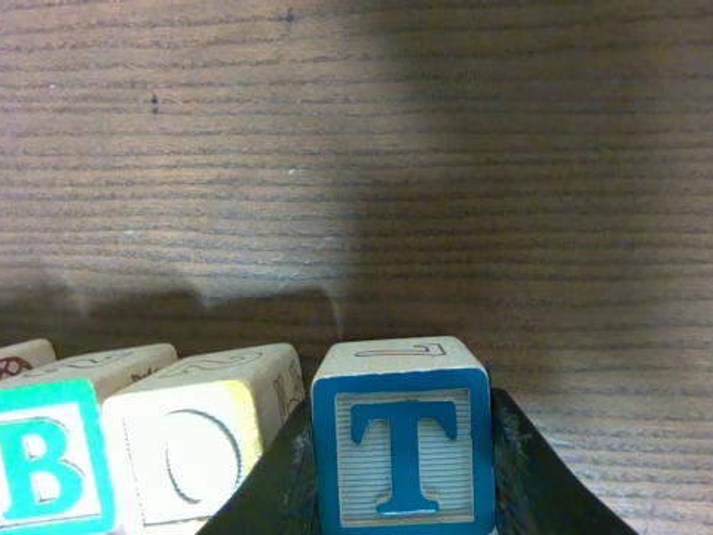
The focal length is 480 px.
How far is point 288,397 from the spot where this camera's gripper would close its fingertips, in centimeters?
2.5

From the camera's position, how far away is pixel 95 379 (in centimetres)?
9.4

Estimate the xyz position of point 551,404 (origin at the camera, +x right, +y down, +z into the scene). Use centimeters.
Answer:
(4.6, 3.2, 10.9)

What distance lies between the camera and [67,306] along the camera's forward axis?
127 mm

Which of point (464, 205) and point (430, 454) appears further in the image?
point (464, 205)

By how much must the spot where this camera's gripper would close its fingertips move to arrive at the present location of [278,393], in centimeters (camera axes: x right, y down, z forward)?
(-2.3, -0.9, 0.5)

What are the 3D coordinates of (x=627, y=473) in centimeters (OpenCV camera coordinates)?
(6.3, 4.8, 10.7)

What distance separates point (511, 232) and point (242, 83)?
0.07m

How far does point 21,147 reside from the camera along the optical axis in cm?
12.6

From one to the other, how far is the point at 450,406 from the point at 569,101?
0.238ft

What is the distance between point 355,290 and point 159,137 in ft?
0.20

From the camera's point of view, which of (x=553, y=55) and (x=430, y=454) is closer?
(x=430, y=454)

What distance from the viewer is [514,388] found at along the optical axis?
11.0cm

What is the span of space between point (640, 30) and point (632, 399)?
8.3cm

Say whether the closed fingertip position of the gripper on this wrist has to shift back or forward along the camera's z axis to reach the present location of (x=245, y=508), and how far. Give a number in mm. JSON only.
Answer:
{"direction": "back", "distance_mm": 34}

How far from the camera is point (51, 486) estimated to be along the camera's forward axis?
95mm

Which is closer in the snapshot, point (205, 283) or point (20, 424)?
point (20, 424)

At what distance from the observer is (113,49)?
12.0cm

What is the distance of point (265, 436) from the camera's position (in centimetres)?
9.0

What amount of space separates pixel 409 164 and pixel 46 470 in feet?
0.31

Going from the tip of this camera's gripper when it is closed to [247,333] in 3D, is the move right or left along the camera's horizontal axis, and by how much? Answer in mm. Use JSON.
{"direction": "left", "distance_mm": 33}

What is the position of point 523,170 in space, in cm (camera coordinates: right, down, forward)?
(3.8, -2.2, 10.7)

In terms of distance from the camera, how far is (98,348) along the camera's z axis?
126 mm

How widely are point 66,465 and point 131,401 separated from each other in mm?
19

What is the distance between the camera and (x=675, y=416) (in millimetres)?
105
